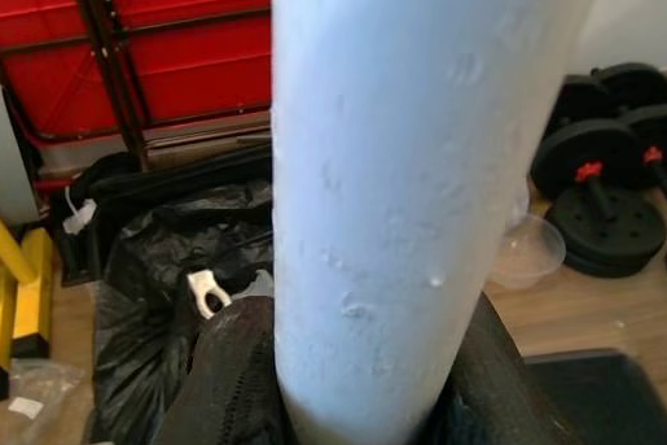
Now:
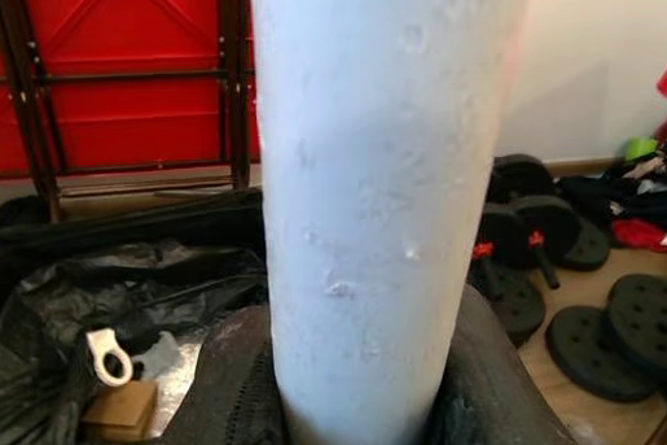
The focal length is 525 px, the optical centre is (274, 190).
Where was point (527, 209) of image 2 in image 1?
[642, 122]
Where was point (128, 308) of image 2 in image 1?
[224, 249]
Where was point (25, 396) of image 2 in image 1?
[138, 333]
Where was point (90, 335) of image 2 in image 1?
[190, 276]
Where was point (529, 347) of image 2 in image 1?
[648, 270]
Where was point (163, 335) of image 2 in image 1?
[260, 273]
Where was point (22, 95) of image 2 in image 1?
[103, 51]
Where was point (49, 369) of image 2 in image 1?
[157, 308]
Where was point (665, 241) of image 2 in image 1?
out of view
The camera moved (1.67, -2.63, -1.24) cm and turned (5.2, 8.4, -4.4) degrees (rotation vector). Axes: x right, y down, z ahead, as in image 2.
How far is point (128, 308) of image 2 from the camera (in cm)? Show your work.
In image 1: (224, 249)
Lens distortion: small
Without the rotation = (224, 249) rotated by (-5.2, -8.4, 4.4) degrees = (137, 293)
Parallax in y = 293 - 308 = -15 px
Pixels from centre = 293 - 190 = 103 px
Depth = (focal length · move down - pixels from centre · move ahead) / parallax = (525 · (-2.63) - 103 · (-1.24)) / (-15) = (-1380.75 - (-127.72)) / (-15) = -1253.03 / (-15) = 83.5 cm
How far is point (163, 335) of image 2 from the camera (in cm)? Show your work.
In image 1: (260, 273)
Lens distortion: small
Without the rotation = (260, 273) rotated by (-5.2, -8.4, 4.4) degrees = (173, 320)
Parallax in y = 320 - 335 = -15 px
Pixels from centre = 320 - 190 = 130 px
Depth = (focal length · move down - pixels from centre · move ahead) / parallax = (525 · (-2.63) - 130 · (-1.24)) / (-15) = (-1380.75 - (-161.2)) / (-15) = -1219.55 / (-15) = 81.3 cm
